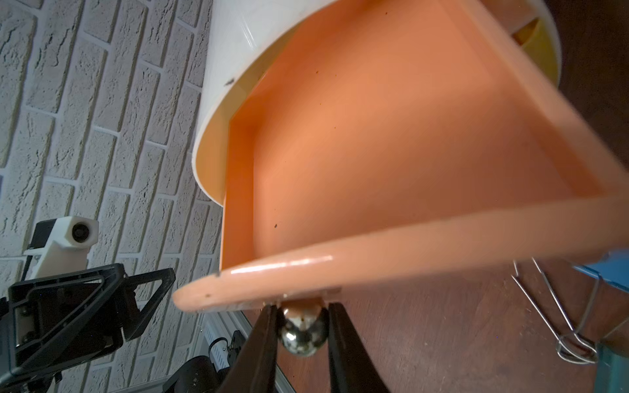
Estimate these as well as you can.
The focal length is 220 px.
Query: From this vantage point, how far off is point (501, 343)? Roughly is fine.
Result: Its depth is about 19 centimeters.
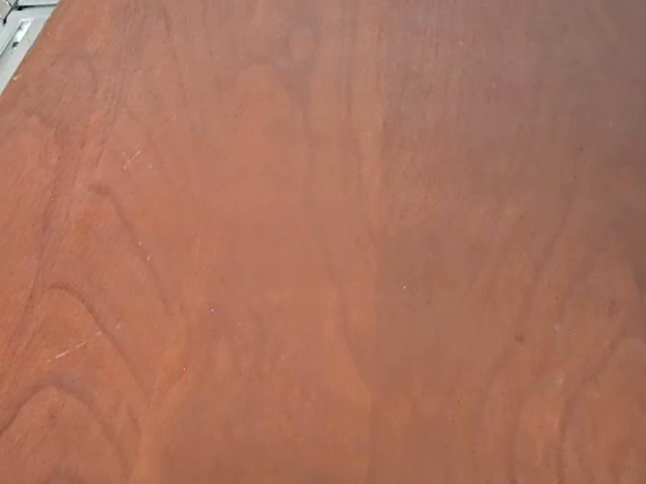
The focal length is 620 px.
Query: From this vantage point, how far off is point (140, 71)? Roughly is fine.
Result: Its depth is about 30 centimeters.
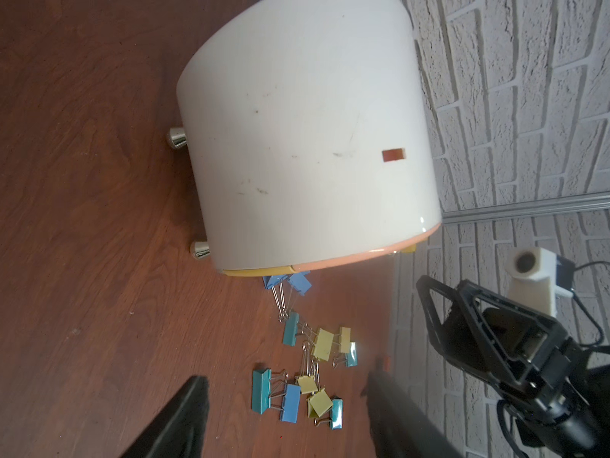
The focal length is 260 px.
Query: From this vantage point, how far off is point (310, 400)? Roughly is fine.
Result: Its depth is about 46 centimeters.
